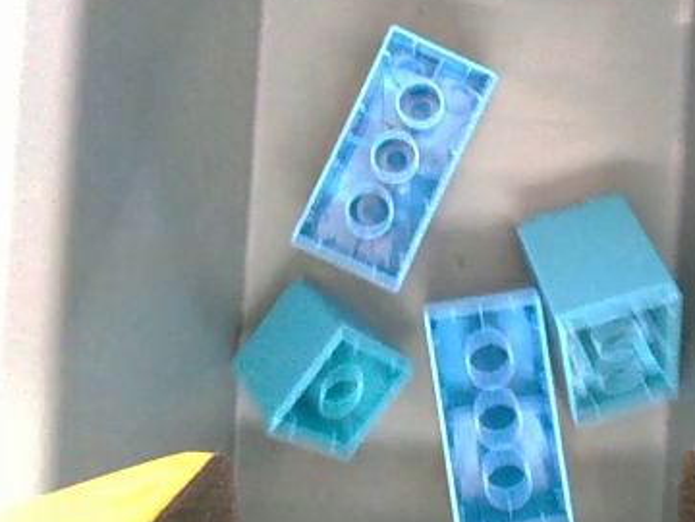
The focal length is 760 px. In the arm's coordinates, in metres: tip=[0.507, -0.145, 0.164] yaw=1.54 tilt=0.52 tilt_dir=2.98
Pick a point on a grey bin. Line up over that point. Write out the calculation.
Grey bin: at (153, 126)
Where the gripper would land: (423, 359)
Error right in the picture ≈ -0.056 m
Error up in the picture ≈ 0.056 m
Picture right, in the arm's axes = (cos(yaw), sin(yaw)) = (cos(1.54), sin(1.54)) = (0.031, 1.000)
Picture up, in the arm's axes = (-sin(yaw), cos(yaw)) = (-1.000, 0.031)
Move = error right * picture right + error up * picture up = -0.056 * (0.031, 1.000) + 0.056 * (-1.000, 0.031) = (-0.058, -0.054) m
Goal = tip + move = (0.507, -0.145) + (-0.058, -0.054) = (0.449, -0.199) m
Distance to move = sqrt((-0.058)^2 + (-0.054)^2) = 0.079 m
Lined up before moving (within 0.02 m)? 0.079 >= 0.02, so no
